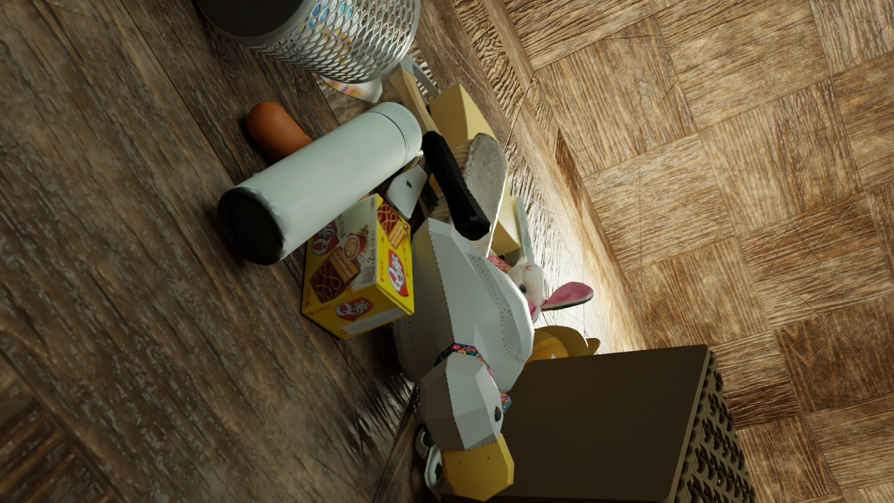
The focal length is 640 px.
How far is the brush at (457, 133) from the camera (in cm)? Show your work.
Edge pixels: (445, 89), (518, 249)
Real span parallel to the image plane ≈ 29.0 cm
Apparent span = √((518 - 445)² + (249 - 89)²) = 176 px
Depth = focal length × real span / apparent span = 640 × 29.0 / 176 = 105.5 cm
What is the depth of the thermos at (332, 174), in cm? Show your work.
Edge pixels: (227, 239), (419, 126)
Real span parallel to the image plane ≈ 19.7 cm
Apparent span = √((419 - 227)² + (239 - 126)²) = 223 px
Depth = focal length × real span / apparent span = 640 × 19.7 / 223 = 56.5 cm
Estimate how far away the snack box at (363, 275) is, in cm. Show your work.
Edge pixels: (357, 201), (357, 335)
Real span parallel to the image plane ≈ 12.3 cm
Apparent span = 335 - 201 = 134 px
Depth = focal length × real span / apparent span = 640 × 12.3 / 134 = 58.7 cm
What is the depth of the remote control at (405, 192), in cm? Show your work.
Edge pixels: (420, 166), (399, 214)
Real span parallel to the image plane ≈ 7.2 cm
Apparent span = √((420 - 399)² + (214 - 166)²) = 52 px
Depth = focal length × real span / apparent span = 640 × 7.2 / 52 = 88.6 cm
